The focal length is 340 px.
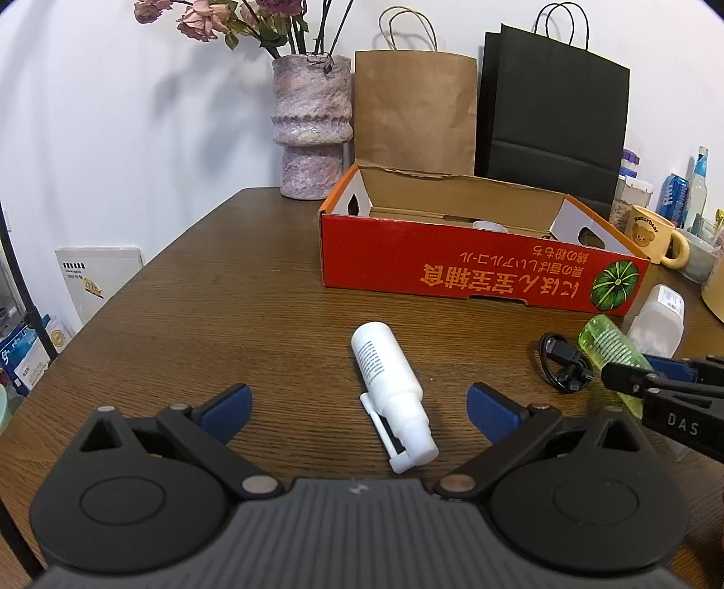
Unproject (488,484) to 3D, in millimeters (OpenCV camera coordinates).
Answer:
(26, 37, 59)

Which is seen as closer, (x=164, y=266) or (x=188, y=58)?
(x=164, y=266)

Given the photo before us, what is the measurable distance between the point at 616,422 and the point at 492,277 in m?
0.215

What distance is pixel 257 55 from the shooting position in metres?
0.490

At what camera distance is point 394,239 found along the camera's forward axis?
10.60 inches

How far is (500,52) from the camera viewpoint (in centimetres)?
37.2

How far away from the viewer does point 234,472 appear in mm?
62

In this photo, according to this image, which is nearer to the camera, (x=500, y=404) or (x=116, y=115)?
(x=500, y=404)

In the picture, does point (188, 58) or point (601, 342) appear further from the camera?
point (188, 58)

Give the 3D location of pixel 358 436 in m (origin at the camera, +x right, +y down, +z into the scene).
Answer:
(-0.001, 0.075, 0.179)

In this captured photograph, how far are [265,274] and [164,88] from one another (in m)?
0.569

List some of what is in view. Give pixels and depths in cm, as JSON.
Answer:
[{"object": "vase", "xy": [312, 126], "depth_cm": 45.3}, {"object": "red box", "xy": [480, 267], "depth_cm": 27.4}, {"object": "white spray bottle", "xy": [389, 384], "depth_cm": 17.8}]

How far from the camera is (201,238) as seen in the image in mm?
403

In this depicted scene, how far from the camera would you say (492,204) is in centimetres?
45.7

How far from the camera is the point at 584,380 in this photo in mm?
201

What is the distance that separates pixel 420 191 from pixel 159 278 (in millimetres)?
362

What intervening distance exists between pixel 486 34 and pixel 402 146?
0.887 ft

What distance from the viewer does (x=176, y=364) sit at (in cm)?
21.6
